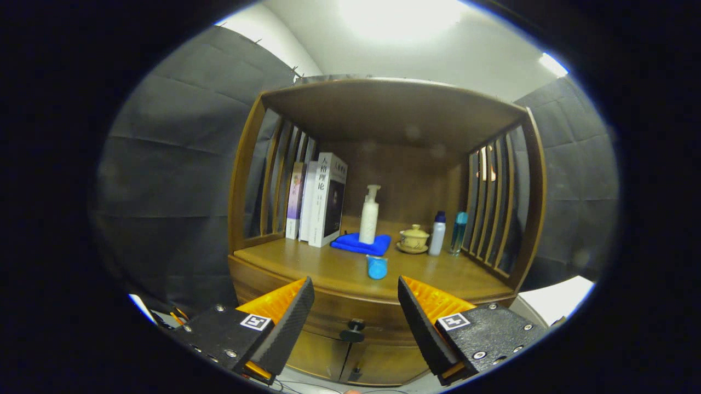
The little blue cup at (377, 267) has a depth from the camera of 281 mm.
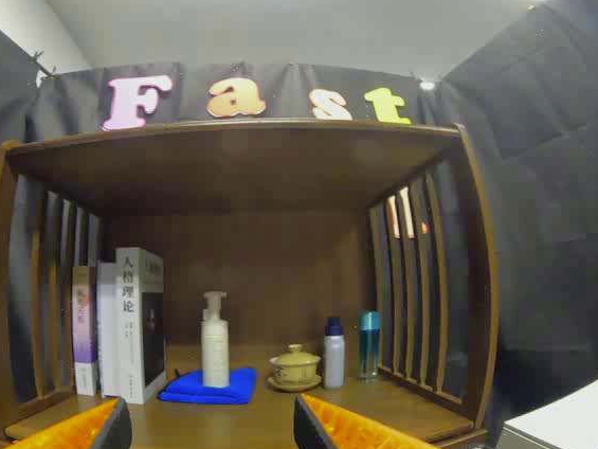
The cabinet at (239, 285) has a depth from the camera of 626 mm.
